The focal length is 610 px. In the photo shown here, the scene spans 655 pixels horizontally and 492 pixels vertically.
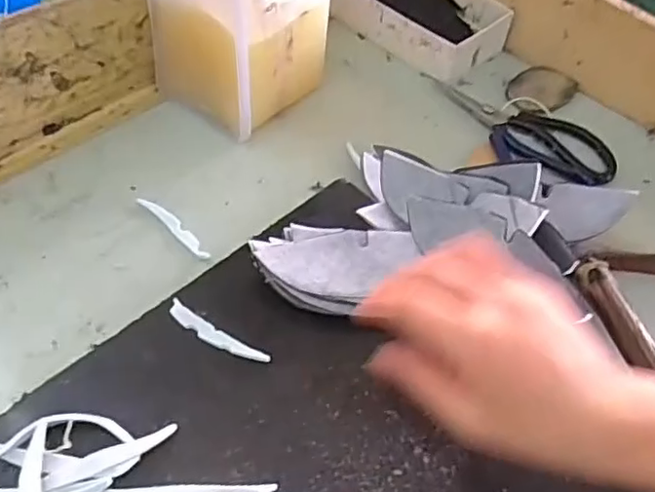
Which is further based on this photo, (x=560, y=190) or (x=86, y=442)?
(x=560, y=190)

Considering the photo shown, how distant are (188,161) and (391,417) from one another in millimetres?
286

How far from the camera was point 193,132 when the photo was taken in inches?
21.57

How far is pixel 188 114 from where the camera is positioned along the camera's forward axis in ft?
1.836

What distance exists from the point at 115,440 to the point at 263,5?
32.7 centimetres

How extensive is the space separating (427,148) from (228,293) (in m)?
0.248

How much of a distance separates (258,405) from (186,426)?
4.3 centimetres

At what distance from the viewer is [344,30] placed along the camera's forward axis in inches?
26.44

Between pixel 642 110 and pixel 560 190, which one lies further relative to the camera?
pixel 642 110

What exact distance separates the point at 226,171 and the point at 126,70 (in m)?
0.142

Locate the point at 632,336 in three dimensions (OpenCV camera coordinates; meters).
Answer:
(0.202, 0.060, 0.406)

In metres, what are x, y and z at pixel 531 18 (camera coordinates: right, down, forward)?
(0.204, -0.227, 0.620)

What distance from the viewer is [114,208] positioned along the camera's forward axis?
1.614 feet

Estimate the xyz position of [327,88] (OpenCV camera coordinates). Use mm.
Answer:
(-1, -155, 609)

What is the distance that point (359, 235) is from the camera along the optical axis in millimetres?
427

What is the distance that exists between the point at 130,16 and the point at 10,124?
0.134 metres

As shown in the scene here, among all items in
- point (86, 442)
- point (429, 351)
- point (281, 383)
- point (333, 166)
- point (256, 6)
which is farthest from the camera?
point (333, 166)

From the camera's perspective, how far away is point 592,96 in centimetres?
61.9

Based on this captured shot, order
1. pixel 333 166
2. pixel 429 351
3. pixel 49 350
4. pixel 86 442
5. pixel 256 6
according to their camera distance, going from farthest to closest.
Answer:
pixel 333 166 → pixel 256 6 → pixel 49 350 → pixel 86 442 → pixel 429 351

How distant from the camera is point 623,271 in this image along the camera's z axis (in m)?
0.483

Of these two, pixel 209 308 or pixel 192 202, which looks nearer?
pixel 209 308

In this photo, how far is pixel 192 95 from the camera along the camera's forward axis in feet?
1.844

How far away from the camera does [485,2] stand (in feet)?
2.095
